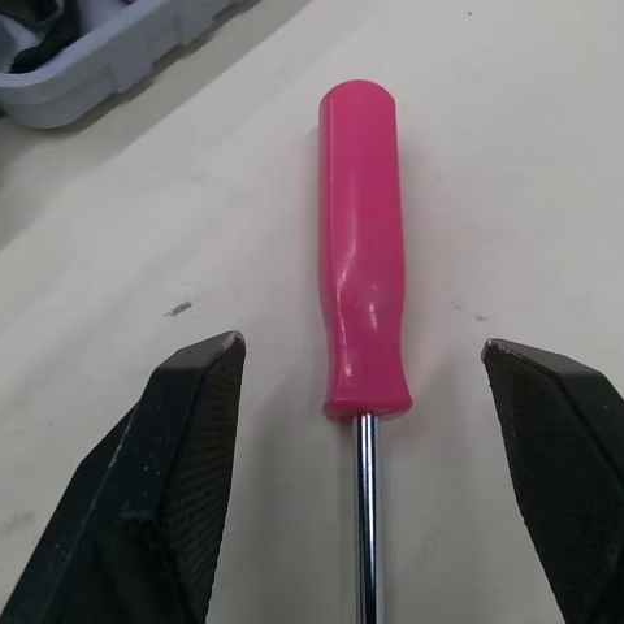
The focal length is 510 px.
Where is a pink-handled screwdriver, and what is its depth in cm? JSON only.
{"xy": [362, 237], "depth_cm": 11.1}
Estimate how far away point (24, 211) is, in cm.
12.9
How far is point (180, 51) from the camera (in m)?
0.151
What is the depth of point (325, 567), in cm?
10.0
